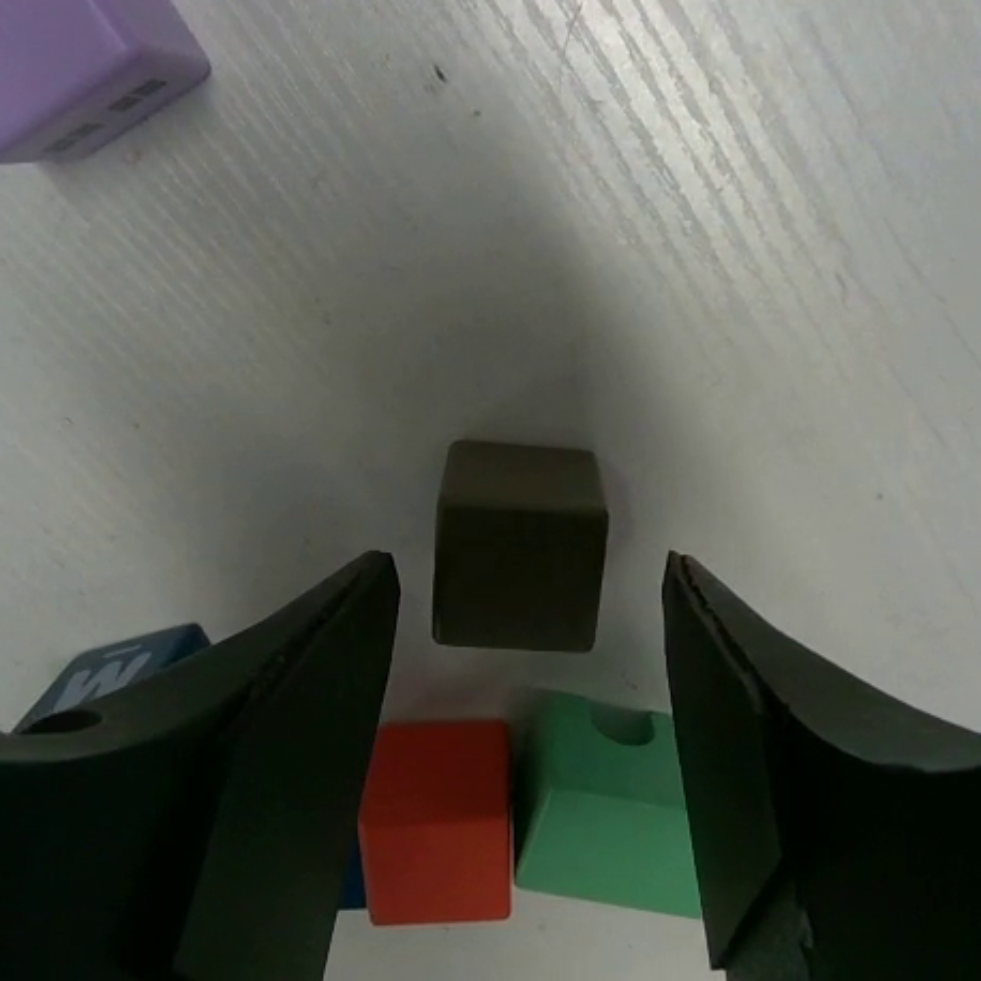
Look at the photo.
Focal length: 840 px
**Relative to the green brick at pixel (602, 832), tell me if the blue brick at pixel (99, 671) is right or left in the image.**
Left.

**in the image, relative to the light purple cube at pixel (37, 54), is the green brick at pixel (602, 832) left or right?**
Right.

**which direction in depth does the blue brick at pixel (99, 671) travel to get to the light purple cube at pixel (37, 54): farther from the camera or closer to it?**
Closer.

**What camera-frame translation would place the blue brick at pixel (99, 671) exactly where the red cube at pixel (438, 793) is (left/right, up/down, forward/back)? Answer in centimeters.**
6.7cm right; 2.5cm down; 0.3cm forward.

